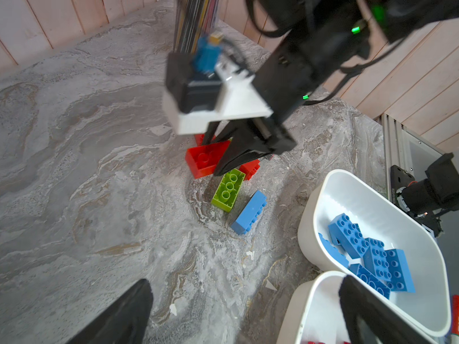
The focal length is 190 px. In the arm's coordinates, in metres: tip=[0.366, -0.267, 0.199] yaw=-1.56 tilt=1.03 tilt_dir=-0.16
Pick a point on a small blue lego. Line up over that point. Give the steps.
Small blue lego: pixel (347, 237)
Spot straight below the gripper: (202, 298)
Offset right in the picture ≈ 0.225 m
Offset up in the picture ≈ 0.079 m
Picture right, in the arm's axes = (cos(yaw), sin(yaw)) = (cos(-1.56), sin(-1.56)) = (0.011, -1.000)
Picture up, in the arm's axes = (-sin(yaw), cos(yaw)) = (1.000, 0.011)
Move = offset right × picture right + offset up × picture up = 0.225 × (0.011, -1.000) + 0.079 × (1.000, 0.011) = (0.081, -0.224) m
Goal = tip + move = (0.366, -0.267) + (0.081, -0.224) = (0.447, -0.491) m
Length of the move = √(0.081² + (-0.224)²) = 0.238 m
Lined up before moving (within 0.02 m)? 0.238 ≥ 0.02, so no
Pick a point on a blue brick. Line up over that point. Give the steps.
Blue brick: pixel (257, 203)
Spot straight below the gripper: (202, 298)
Offset right in the picture ≈ 0.068 m
Offset up in the picture ≈ 0.116 m
Picture right, in the arm's axes = (cos(yaw), sin(yaw)) = (cos(-1.56), sin(-1.56)) = (0.011, -1.000)
Picture up, in the arm's axes = (-sin(yaw), cos(yaw)) = (1.000, 0.011)
Move = offset right × picture right + offset up × picture up = 0.068 × (0.011, -1.000) + 0.116 × (1.000, 0.011) = (0.117, -0.067) m
Goal = tip + move = (0.366, -0.267) + (0.117, -0.067) = (0.483, -0.334) m
Length of the move = √(0.117² + (-0.067)²) = 0.135 m
Lined up before moving (within 0.02 m)? 0.135 ≥ 0.02, so no
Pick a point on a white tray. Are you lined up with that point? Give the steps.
White tray: pixel (345, 195)
Spot straight below the gripper: (202, 298)
Offset right in the picture ≈ 0.257 m
Offset up in the picture ≈ 0.159 m
Picture right, in the arm's axes = (cos(yaw), sin(yaw)) = (cos(-1.56), sin(-1.56)) = (0.011, -1.000)
Picture up, in the arm's axes = (-sin(yaw), cos(yaw)) = (1.000, 0.011)
Move = offset right × picture right + offset up × picture up = 0.257 × (0.011, -1.000) + 0.159 × (1.000, 0.011) = (0.162, -0.255) m
Goal = tip + move = (0.366, -0.267) + (0.162, -0.255) = (0.528, -0.522) m
Length of the move = √(0.162² + (-0.255)²) = 0.302 m
Lined up (within 0.02 m)? 0.302 ≥ 0.02, so no
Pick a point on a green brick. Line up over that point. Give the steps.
Green brick: pixel (225, 197)
Spot straight below the gripper: (202, 298)
Offset right in the picture ≈ 0.020 m
Offset up in the picture ≈ 0.128 m
Picture right, in the arm's axes = (cos(yaw), sin(yaw)) = (cos(-1.56), sin(-1.56)) = (0.011, -1.000)
Picture up, in the arm's axes = (-sin(yaw), cos(yaw)) = (1.000, 0.011)
Move = offset right × picture right + offset up × picture up = 0.020 × (0.011, -1.000) + 0.128 × (1.000, 0.011) = (0.128, -0.019) m
Goal = tip + move = (0.366, -0.267) + (0.128, -0.019) = (0.494, -0.286) m
Length of the move = √(0.128² + (-0.019)²) = 0.129 m
Lined up before moving (within 0.02 m)? 0.129 ≥ 0.02, so no
